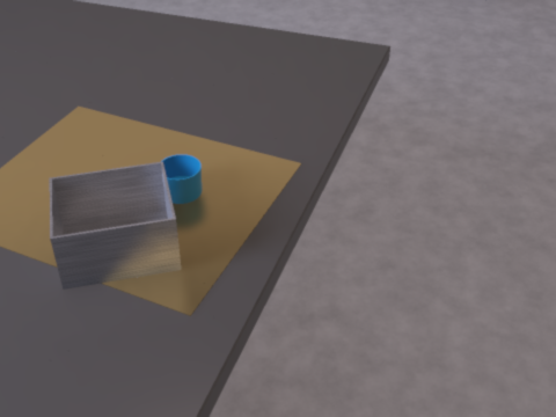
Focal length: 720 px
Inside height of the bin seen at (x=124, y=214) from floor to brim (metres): 0.07m
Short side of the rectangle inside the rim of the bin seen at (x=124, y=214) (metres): 0.10m
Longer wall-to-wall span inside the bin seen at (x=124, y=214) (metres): 0.12m
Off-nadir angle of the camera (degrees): 51°
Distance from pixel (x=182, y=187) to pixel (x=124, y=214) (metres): 0.08m
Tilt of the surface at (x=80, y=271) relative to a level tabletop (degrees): 90°
